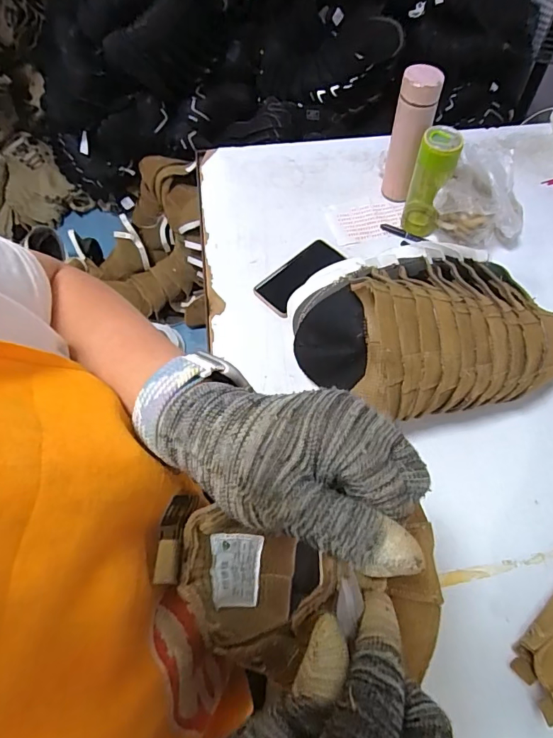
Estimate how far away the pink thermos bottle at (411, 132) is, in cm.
78.3
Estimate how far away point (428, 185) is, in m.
0.720
